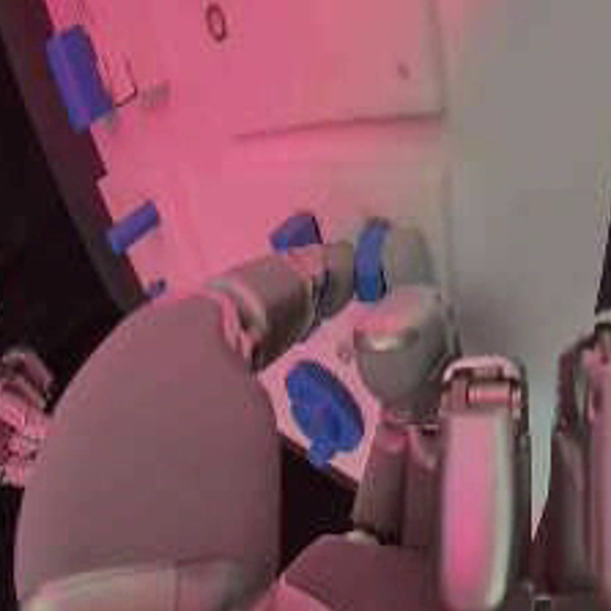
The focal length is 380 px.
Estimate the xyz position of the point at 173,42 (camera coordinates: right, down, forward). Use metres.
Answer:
(-0.067, -0.106, 0.167)

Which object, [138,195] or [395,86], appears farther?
[138,195]

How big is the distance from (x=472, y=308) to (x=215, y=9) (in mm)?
139

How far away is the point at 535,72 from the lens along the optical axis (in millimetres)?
80

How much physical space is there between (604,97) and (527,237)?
0.136 feet

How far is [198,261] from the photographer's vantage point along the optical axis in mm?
258

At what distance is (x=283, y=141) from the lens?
149mm

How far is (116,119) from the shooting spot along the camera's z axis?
0.26 meters

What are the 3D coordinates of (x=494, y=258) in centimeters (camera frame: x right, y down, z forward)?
(6.2, -1.3, 11.3)

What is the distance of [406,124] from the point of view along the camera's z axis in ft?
0.36

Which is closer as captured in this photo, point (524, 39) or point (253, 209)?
point (524, 39)

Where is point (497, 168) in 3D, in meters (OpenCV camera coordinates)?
(0.056, -0.033, 0.099)

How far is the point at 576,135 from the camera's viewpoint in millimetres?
79

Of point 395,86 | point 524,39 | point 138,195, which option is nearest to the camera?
point 524,39

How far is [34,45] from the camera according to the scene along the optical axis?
12.79 inches

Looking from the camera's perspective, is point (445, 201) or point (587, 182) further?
point (445, 201)

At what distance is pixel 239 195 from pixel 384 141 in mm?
93

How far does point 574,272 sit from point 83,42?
30.8cm

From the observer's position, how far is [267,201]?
17.5 cm

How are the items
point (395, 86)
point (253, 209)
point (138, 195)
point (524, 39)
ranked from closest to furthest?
point (524, 39)
point (395, 86)
point (253, 209)
point (138, 195)

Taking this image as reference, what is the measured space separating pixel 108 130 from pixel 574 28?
31.4 cm

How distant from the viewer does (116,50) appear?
18.5 cm

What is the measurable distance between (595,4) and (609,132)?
0.088 feet
